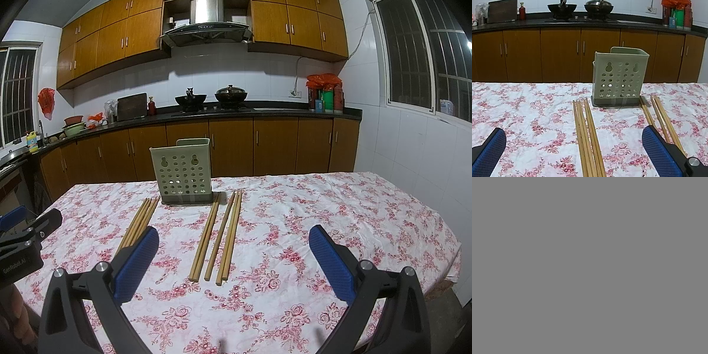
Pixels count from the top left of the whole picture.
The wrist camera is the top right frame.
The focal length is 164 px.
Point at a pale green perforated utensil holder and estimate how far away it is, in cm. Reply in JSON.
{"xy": [620, 76], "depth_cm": 38.8}
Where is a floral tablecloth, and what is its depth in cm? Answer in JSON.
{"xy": [527, 121], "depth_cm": 35.7}
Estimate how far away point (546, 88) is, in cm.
50.9
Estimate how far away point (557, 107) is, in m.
0.415
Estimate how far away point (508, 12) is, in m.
1.833
